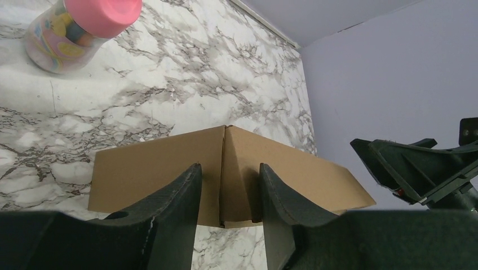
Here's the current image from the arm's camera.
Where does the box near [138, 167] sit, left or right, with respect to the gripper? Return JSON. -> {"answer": "left"}
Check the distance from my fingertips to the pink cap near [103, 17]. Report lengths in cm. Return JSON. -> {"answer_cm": 13.4}
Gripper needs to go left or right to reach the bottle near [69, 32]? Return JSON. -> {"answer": "left"}
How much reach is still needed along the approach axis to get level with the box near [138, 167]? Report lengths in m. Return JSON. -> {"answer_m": 0.028}
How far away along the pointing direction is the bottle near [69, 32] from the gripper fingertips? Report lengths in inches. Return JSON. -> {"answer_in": 3.9}
